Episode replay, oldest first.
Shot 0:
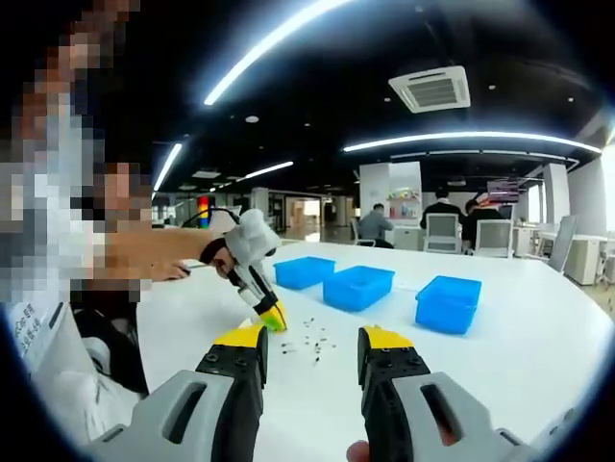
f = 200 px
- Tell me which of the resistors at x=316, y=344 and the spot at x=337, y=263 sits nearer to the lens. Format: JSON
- {"estimate": "resistors at x=316, y=344"}
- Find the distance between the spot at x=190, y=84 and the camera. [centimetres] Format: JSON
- {"estimate_cm": 174}
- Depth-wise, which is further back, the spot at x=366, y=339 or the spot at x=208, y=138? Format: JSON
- {"estimate": "spot at x=208, y=138"}
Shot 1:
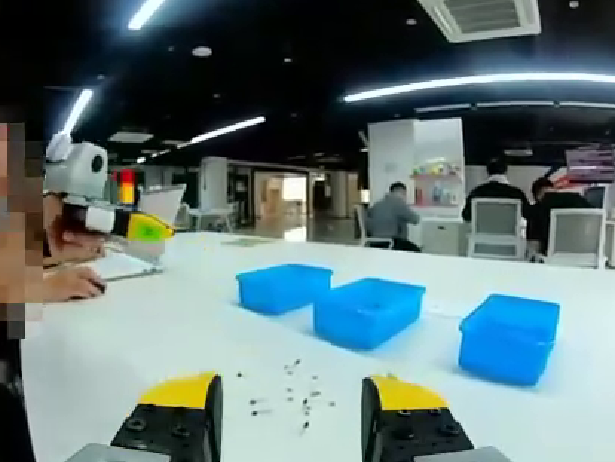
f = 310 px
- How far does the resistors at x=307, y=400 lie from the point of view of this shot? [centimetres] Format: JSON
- {"estimate_cm": 29}
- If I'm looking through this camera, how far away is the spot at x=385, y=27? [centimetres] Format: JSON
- {"estimate_cm": 245}
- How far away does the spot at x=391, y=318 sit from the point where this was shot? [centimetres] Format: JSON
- {"estimate_cm": 43}
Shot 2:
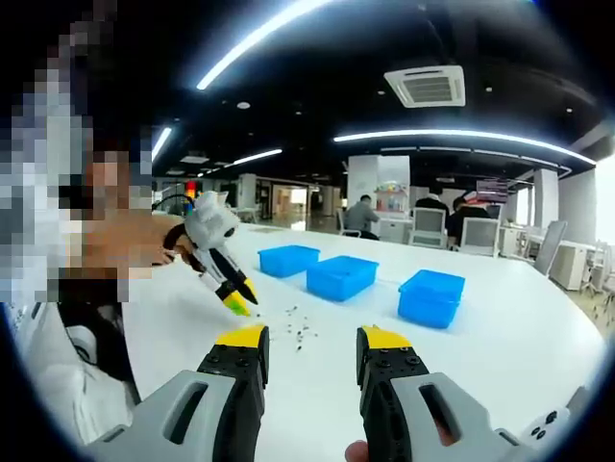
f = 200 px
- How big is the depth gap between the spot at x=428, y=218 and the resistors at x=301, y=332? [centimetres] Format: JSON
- {"estimate_cm": 206}
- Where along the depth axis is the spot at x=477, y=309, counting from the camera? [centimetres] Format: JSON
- {"estimate_cm": 32}
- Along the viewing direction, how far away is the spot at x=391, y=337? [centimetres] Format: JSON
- {"estimate_cm": 9}
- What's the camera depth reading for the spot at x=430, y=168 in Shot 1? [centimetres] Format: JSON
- {"estimate_cm": 400}
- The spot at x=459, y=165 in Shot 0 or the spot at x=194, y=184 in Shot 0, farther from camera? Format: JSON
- {"estimate": "spot at x=194, y=184 in Shot 0"}
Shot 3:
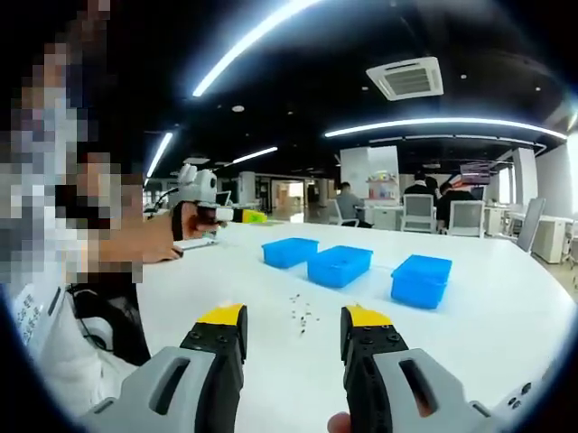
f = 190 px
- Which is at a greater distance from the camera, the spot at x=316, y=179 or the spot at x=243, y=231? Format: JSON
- {"estimate": "spot at x=316, y=179"}
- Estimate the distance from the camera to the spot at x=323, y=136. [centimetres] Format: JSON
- {"estimate_cm": 434}
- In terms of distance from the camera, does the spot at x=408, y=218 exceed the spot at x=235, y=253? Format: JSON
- {"estimate": true}
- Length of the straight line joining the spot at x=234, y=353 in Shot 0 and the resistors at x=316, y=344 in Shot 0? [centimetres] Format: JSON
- {"estimate_cm": 26}
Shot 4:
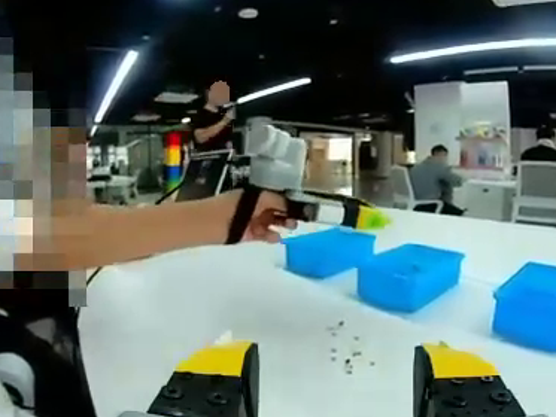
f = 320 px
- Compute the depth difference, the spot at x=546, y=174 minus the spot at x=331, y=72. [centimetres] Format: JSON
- {"estimate_cm": -274}
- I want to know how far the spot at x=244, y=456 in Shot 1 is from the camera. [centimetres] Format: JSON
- {"estimate_cm": 20}
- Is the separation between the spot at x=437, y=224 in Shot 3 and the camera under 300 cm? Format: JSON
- {"estimate": true}
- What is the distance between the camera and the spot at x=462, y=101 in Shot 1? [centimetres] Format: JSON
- {"estimate_cm": 427}
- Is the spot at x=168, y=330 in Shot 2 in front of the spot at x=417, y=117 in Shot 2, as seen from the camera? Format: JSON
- {"estimate": true}
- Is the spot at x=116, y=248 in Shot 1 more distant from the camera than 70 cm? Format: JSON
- {"estimate": true}
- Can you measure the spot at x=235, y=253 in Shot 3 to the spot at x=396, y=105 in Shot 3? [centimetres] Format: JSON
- {"estimate_cm": 339}
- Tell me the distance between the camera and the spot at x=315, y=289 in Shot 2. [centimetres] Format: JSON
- {"estimate_cm": 46}
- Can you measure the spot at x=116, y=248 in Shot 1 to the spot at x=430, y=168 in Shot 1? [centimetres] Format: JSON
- {"estimate_cm": 390}
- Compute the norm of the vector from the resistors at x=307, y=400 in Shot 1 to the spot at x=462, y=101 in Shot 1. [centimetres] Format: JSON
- {"estimate_cm": 520}
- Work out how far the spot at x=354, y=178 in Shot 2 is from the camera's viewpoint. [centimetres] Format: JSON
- {"estimate_cm": 459}
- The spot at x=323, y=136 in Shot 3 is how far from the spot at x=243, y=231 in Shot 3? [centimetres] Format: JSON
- {"estimate_cm": 390}
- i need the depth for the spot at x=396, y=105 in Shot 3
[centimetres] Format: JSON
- {"estimate_cm": 251}
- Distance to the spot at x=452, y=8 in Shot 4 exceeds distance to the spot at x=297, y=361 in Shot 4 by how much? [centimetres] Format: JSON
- {"estimate_cm": 200}
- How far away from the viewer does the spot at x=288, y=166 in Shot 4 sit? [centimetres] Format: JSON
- {"estimate_cm": 38}
